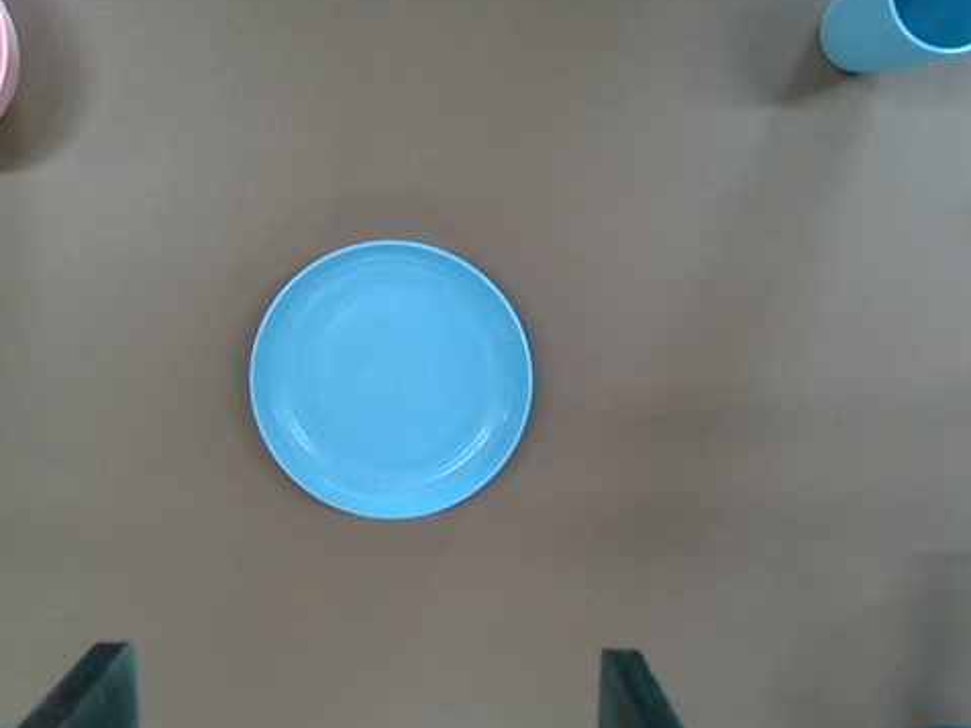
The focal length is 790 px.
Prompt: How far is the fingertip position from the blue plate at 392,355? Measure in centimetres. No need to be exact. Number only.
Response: 42

